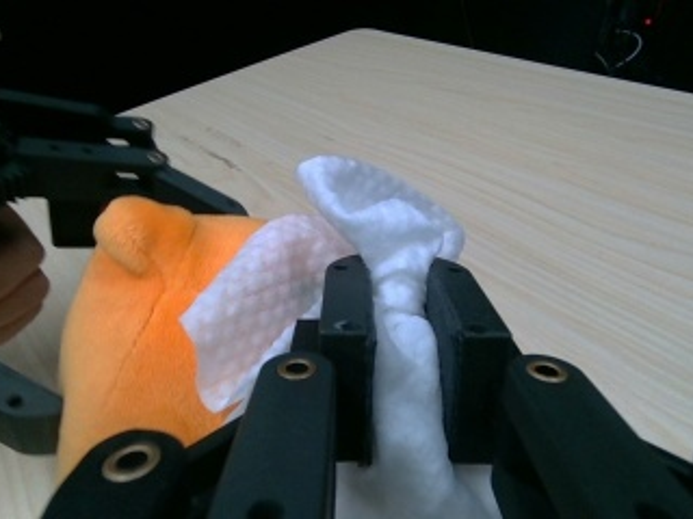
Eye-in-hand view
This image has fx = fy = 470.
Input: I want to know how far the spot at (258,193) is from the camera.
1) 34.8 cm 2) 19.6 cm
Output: 1)
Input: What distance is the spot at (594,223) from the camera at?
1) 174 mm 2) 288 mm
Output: 2)
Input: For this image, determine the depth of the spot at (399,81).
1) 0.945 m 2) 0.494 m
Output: 2)
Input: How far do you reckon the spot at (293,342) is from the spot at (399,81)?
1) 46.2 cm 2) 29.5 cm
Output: 1)
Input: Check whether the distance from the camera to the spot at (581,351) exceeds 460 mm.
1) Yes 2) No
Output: 2)
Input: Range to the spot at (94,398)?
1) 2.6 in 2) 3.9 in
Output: 2)
